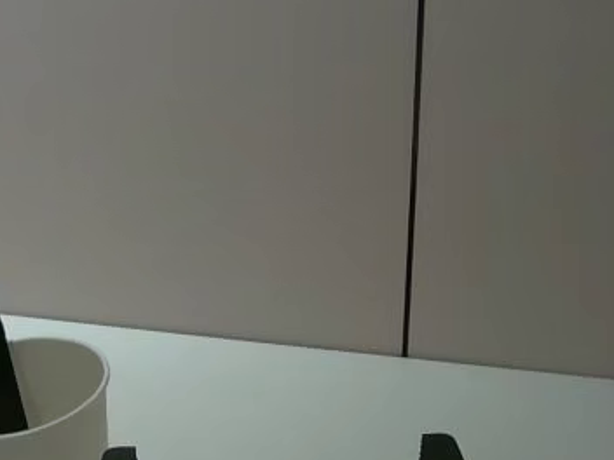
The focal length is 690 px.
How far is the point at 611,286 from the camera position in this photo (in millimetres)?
559

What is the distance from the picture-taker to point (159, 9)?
541 millimetres

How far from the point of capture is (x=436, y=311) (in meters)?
0.597

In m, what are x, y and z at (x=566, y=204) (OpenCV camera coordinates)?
(0.200, -0.019, 0.542)

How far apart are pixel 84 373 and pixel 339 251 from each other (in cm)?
27.4

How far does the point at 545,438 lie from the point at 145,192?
38.1 cm

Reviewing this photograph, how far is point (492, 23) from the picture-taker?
1.659 feet

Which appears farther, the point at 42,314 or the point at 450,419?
the point at 42,314

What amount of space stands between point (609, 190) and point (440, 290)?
0.499 ft

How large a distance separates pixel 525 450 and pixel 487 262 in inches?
6.00

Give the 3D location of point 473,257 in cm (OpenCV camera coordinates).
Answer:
(13.6, 2.3, 57.2)

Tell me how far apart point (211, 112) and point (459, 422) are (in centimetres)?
31.5

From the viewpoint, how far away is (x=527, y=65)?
0.512 meters

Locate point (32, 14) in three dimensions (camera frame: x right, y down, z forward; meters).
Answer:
(-0.227, -0.178, 0.559)

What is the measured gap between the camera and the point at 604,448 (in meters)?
0.502

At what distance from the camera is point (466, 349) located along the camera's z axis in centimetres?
60.4

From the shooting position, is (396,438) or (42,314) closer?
(396,438)

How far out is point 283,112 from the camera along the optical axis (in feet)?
1.826

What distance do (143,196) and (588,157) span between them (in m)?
0.364

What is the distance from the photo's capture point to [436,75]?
20.68 inches
